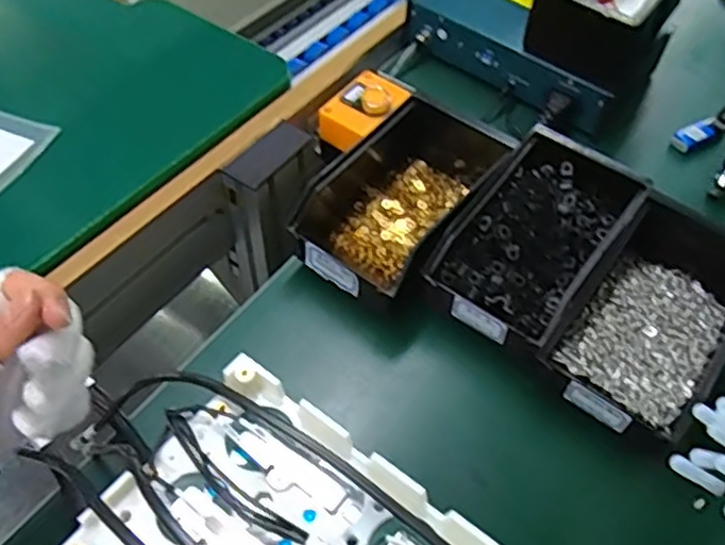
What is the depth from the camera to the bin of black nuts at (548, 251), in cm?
53.9
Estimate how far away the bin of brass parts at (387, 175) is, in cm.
57.9
